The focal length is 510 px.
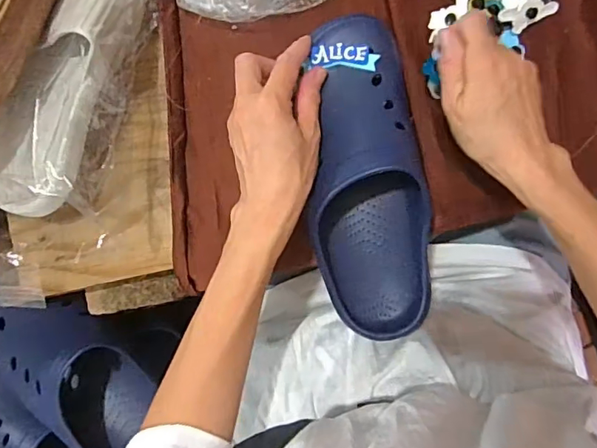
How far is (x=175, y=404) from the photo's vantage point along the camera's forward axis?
1.185 ft

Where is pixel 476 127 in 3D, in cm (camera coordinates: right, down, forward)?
(13.0, -7.2, 37.0)

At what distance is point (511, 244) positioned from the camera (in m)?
0.576

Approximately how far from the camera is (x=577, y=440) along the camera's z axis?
1.073 ft

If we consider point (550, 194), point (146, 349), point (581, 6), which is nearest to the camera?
point (550, 194)

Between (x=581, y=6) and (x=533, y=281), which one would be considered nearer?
(x=581, y=6)

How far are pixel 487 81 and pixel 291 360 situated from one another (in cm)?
30.1

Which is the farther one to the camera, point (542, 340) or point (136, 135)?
point (542, 340)

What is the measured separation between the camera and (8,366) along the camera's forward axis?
51.3 centimetres

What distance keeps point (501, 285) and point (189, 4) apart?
1.384 ft

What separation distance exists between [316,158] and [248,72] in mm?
83

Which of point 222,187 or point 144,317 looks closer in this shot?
point 222,187

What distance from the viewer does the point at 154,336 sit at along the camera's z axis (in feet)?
1.781

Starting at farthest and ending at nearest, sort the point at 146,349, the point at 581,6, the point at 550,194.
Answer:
1. the point at 146,349
2. the point at 581,6
3. the point at 550,194

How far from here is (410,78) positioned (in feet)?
1.464

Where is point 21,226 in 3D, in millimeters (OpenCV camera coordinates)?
(-260, 1, 470)

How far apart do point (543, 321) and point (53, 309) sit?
0.499 meters

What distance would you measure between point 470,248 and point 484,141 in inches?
8.89

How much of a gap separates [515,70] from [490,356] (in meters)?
0.261

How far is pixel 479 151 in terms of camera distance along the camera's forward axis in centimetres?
37.5

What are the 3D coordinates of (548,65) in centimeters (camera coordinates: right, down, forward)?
(22.3, -14.3, 44.7)

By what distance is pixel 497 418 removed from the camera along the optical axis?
352 mm

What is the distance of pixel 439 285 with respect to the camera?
567 mm
